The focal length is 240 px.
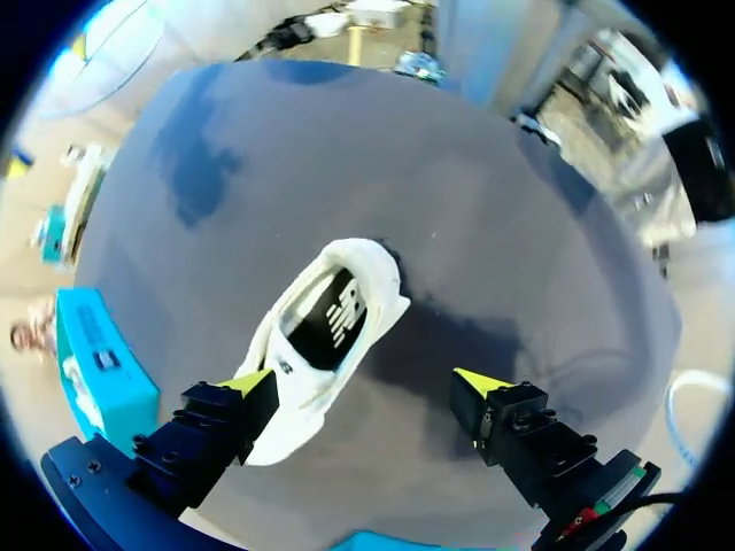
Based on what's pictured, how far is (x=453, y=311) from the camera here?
244 mm

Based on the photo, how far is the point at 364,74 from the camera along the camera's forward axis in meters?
0.278

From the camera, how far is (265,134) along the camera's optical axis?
0.285 metres

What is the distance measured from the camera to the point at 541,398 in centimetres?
6.1

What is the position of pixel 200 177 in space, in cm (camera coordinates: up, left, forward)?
(16.4, 26.0, 29.2)

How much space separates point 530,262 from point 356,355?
0.736ft

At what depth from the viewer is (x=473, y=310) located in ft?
0.792

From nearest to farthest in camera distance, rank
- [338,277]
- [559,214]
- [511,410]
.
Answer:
1. [511,410]
2. [338,277]
3. [559,214]

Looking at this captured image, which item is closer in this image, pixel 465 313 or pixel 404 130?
pixel 465 313

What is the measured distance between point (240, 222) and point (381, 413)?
288mm

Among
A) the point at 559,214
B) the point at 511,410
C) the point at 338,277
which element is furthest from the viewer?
the point at 559,214

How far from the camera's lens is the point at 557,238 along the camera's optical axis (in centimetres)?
23.5

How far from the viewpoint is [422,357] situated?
243 millimetres

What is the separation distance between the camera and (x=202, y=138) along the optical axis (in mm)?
301

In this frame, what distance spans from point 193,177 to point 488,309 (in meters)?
0.461

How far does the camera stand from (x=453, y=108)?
0.260 meters

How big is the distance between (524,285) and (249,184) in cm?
36.5

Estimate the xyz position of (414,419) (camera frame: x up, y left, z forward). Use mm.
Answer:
(-156, -55, 238)

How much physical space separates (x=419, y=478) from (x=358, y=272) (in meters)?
0.278

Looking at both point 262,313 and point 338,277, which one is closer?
point 338,277

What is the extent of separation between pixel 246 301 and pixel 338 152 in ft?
0.703

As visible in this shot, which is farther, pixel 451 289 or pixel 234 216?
pixel 234 216

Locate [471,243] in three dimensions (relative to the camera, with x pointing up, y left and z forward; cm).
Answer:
(4.1, -11.6, 24.7)
